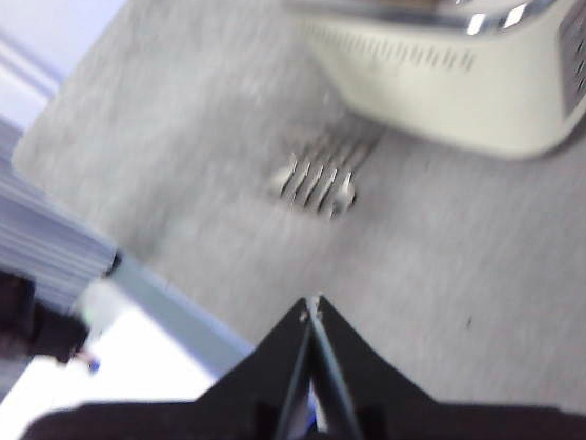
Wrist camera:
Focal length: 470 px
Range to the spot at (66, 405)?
0.597 m
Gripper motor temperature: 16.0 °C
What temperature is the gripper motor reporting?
The gripper motor is reporting 16.0 °C.
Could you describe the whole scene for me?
A blurry, tilted view looks down on a speckled gray surface. A cream-colored, rounded appliance with a shiny metallic top and a row of small slots sits at the upper right, and a metal utensil with several prongs lies near the middle. Dark gripper parts show at the bottom, with white and dark shapes off the edge at the left.
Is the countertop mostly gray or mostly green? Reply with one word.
Gray
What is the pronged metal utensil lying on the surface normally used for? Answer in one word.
Eating
